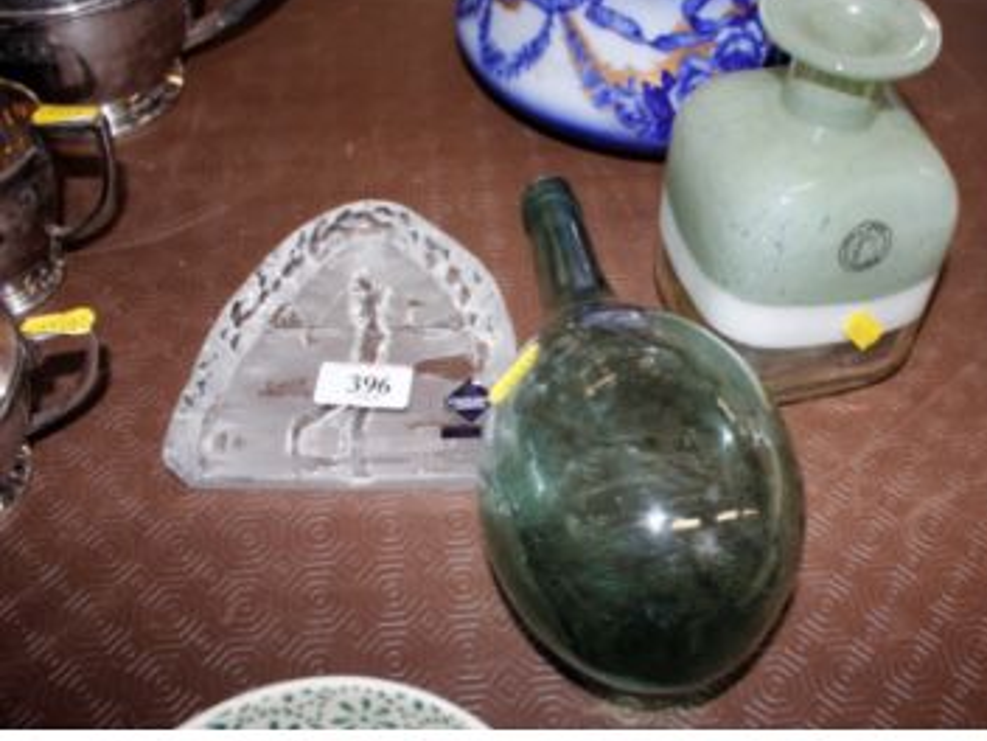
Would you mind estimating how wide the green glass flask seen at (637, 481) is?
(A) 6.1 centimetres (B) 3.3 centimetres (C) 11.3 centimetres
C
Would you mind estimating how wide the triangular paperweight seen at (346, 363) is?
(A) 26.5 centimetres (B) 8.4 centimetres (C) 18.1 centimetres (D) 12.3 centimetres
D
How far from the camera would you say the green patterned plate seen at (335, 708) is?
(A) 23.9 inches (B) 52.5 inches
A
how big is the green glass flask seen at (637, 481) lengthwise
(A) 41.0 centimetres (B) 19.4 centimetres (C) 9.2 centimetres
B
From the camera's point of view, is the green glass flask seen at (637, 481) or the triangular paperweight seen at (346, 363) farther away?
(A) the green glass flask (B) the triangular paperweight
B
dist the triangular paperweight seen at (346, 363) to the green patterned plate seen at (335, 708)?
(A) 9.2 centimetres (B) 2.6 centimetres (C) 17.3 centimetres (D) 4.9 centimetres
C
